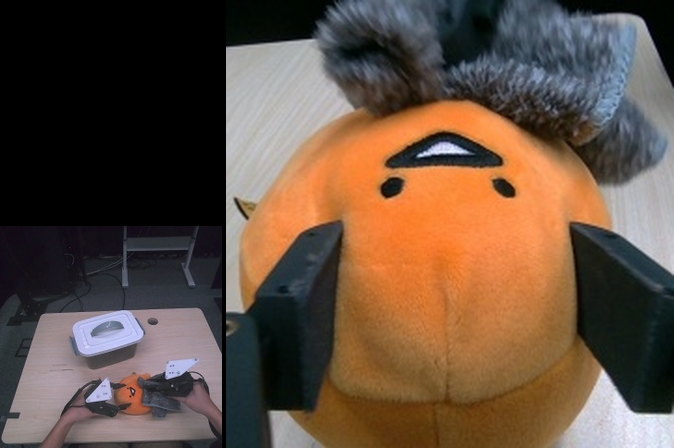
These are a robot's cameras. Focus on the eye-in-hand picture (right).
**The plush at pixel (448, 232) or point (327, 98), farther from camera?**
Point (327, 98).

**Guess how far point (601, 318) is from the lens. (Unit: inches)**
3.2in.

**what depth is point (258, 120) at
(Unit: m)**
0.345m.

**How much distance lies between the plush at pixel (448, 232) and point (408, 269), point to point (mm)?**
11mm.

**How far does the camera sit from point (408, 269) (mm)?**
80mm.

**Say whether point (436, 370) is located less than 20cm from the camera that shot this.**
Yes.

